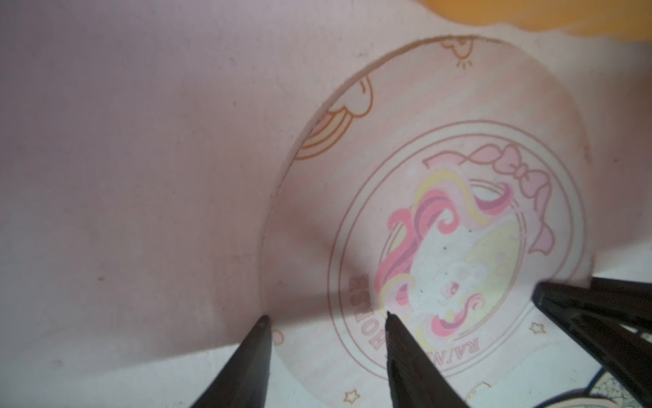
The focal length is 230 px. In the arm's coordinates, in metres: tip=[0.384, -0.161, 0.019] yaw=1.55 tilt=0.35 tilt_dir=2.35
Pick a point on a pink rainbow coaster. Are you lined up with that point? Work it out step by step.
Pink rainbow coaster: pixel (433, 204)
Spot straight below the gripper: (323, 322)
Gap right in the image ≈ 0.048 m
Gap up in the image ≈ 0.047 m
Image right, in the arm's axes = (cos(yaw), sin(yaw)) = (cos(1.55), sin(1.55)) = (0.021, 1.000)
Image up, in the arm's axes = (-sin(yaw), cos(yaw)) = (-1.000, 0.021)
Move = gap right × image right + gap up × image up = 0.048 × (0.021, 1.000) + 0.047 × (-1.000, 0.021) = (-0.046, 0.049) m
Target = tip + move = (0.384, -0.161) + (-0.046, 0.049) = (0.338, -0.112) m
Distance to move = √((-0.046)² + 0.049²) = 0.067 m
Lined up (within 0.02 m)? 0.067 ≥ 0.02, so no
